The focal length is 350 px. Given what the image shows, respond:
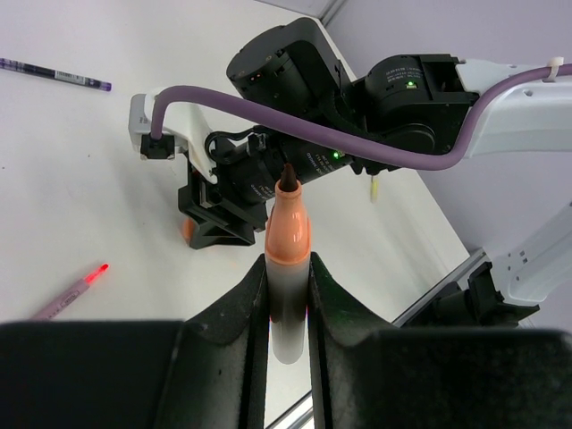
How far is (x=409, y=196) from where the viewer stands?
737 mm

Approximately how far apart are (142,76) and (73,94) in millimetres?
100

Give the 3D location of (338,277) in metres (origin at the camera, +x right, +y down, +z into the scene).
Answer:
(0.068, 0.088, 0.505)

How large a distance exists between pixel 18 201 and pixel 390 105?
0.33 m

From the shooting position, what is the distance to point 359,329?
7.2cm

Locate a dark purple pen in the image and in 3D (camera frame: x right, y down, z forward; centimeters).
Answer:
[54,74], at (-26.7, -16.0, 39.1)

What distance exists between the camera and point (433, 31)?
0.79 m

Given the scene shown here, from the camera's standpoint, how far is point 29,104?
1.201ft

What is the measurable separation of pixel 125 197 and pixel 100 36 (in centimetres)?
24.8

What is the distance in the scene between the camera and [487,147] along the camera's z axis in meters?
0.26

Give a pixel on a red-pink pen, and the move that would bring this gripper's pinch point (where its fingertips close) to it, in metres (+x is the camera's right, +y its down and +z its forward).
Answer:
[71, 292], offset (-0.190, 0.048, 0.153)

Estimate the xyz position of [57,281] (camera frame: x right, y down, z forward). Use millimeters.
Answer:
(-206, 57, 306)

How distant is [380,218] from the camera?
0.64m

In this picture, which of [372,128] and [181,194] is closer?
[372,128]

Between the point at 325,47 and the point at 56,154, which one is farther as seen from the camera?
the point at 56,154

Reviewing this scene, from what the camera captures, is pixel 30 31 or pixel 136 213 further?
pixel 30 31

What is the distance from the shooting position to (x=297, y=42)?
21.8 cm

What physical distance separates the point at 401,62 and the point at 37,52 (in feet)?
1.34

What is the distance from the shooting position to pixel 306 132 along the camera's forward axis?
15.0 centimetres
